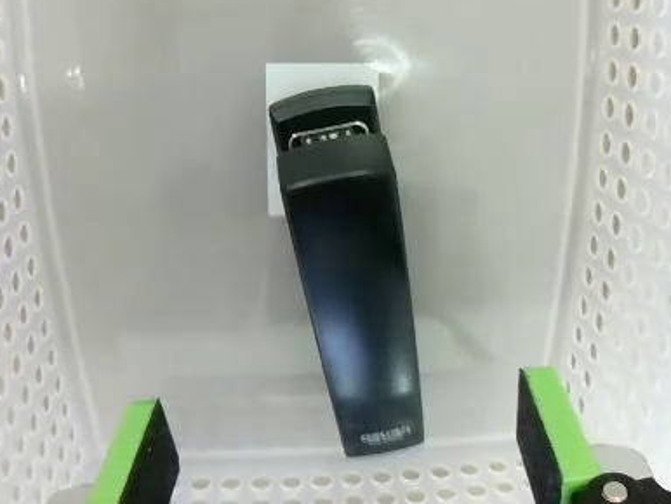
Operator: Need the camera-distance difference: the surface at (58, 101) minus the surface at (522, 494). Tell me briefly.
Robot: Estimated -4.9 cm.
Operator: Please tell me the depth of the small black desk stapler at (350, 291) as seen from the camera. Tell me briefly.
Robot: About 16.2 cm.
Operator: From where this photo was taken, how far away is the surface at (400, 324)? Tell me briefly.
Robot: Estimated at 17.2 cm.
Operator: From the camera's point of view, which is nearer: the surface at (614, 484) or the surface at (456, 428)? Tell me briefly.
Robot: The surface at (614, 484).
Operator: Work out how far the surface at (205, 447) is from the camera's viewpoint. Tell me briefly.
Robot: It's 24.2 cm away.
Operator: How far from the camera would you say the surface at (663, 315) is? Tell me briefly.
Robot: I'd estimate 17.0 cm.
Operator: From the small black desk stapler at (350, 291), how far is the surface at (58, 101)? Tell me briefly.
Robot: They're about 10.9 cm apart.
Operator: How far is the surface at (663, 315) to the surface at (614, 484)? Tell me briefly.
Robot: Roughly 9.1 cm in a straight line.
